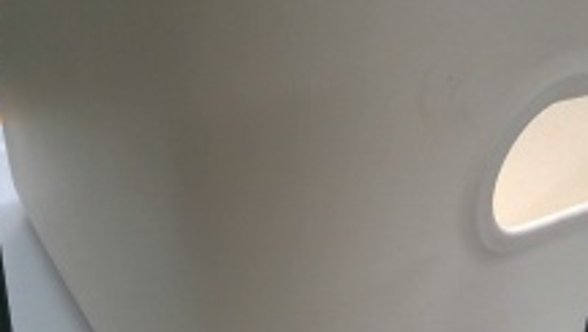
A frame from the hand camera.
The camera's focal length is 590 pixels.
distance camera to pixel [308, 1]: 89 mm
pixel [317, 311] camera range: 112 mm
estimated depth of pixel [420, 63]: 99 mm
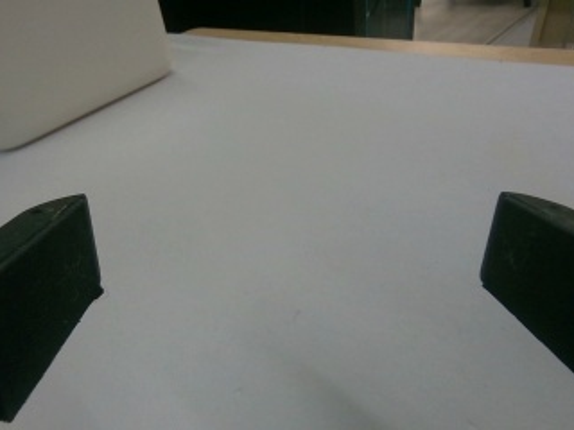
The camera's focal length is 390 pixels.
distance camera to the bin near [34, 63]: 359 mm
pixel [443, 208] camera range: 225 mm
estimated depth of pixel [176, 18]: 1091 mm
